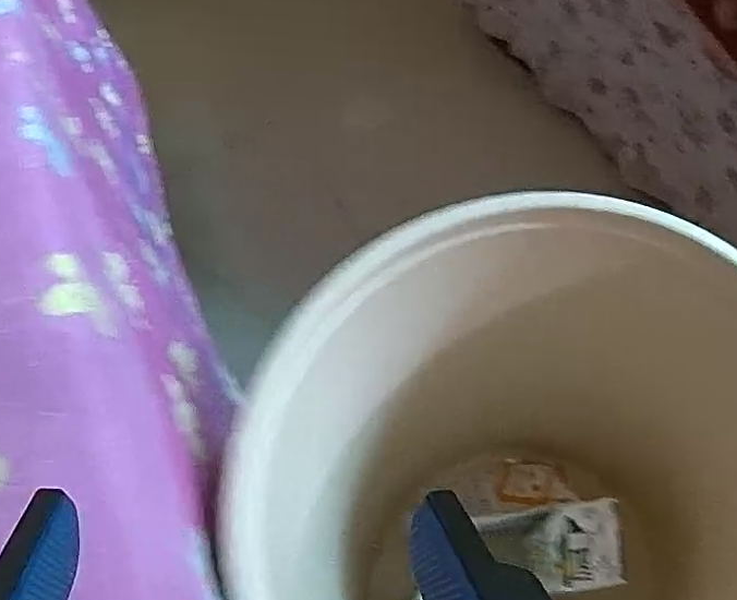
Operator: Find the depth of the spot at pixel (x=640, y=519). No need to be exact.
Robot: 0.41 m
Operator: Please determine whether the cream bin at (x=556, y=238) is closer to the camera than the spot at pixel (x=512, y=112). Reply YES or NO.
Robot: YES
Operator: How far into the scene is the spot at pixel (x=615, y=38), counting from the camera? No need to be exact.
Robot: 0.63 m
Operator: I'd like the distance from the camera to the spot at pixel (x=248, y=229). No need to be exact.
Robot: 0.82 m
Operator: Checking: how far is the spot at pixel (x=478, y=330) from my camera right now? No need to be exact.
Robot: 0.36 m
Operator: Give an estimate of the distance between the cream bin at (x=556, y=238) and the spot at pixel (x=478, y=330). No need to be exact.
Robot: 0.07 m
